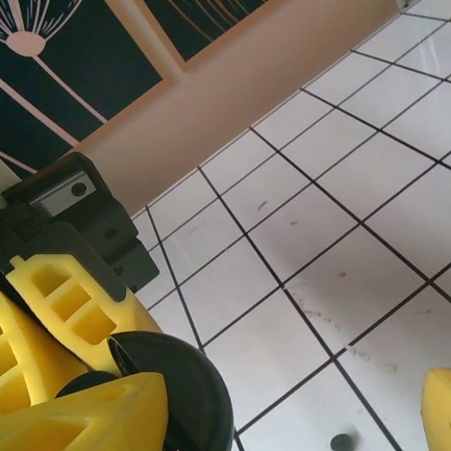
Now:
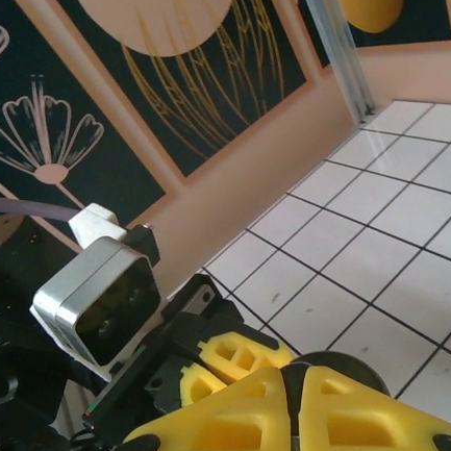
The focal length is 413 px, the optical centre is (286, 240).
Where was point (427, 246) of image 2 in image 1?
[445, 159]
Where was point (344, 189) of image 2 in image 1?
[364, 85]
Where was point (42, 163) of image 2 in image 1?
[14, 29]
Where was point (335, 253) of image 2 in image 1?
[337, 161]
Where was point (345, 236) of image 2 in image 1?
[352, 142]
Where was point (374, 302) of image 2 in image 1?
[366, 221]
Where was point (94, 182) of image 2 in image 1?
[77, 59]
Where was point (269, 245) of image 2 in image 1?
[269, 146]
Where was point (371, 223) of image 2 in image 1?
[385, 128]
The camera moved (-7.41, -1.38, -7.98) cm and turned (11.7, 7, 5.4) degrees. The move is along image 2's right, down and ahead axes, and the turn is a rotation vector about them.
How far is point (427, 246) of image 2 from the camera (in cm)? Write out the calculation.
Match in image 1: (445, 159)
Lens distortion: small
Corrected for the turn = (445, 159) rotated by (-11.7, -7, -5.4) degrees = (383, 234)
Shift in x = 383 − 427 = -44 px
Pixels from centre = 383 − 286 = 97 px
Depth = (focal length × move right − pixels from centre × move ahead) / shift = (413 × (-7.41) − 97 × (-7.98)) / (-44) = (-3060.33 − (-774.06)) / (-44) = -2286.27 / (-44) = 52.0 cm
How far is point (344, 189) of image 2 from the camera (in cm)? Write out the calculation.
Match in image 1: (364, 85)
Lens distortion: small
Corrected for the turn = (364, 85) rotated by (-11.7, -7, -5.4) degrees = (300, 173)
Shift in x = 300 − 344 = -44 px
Pixels from centre = 300 − 286 = 14 px
Depth = (focal length × move right − pixels from centre × move ahead) / shift = (413 × (-7.41) − 14 × (-7.98)) / (-44) = (-3060.33 − (-111.72)) / (-44) = -2948.61 / (-44) = 67.0 cm
